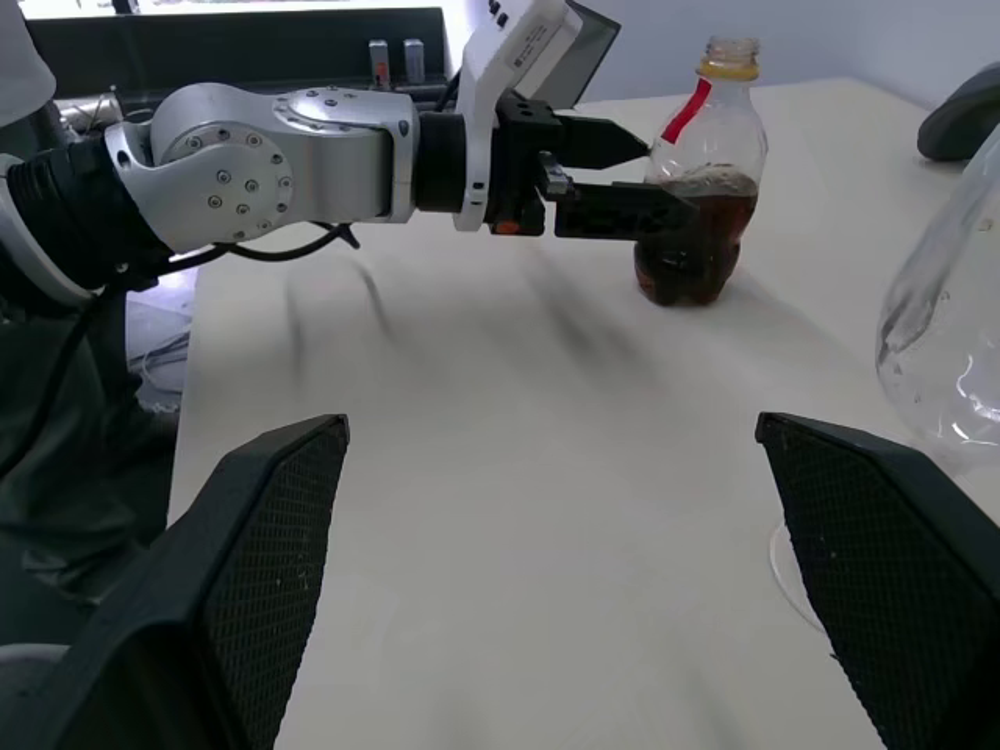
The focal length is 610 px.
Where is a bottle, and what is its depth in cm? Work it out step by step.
Position in the image: (710, 152)
Edges: (677, 303), (731, 39)
Size in the image = √((731 − 677)² + (303 − 39)²) = 269 px
Physical size ≈ 14.8 cm
Distance = focal length × physical size ÷ size in the image = 610 × 14.8 ÷ 269 = 33.6 cm
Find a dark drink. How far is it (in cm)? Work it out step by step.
Position in the image: (682, 266)
Edges: (665, 304), (722, 166)
Size in the image = √((722 − 665)² + (304 − 166)²) = 149 px
Physical size ≈ 9.0 cm
Distance = focal length × physical size ÷ size in the image = 610 × 9.0 ÷ 149 = 36.8 cm
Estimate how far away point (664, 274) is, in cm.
37.3
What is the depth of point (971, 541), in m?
0.063
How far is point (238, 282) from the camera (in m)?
0.416
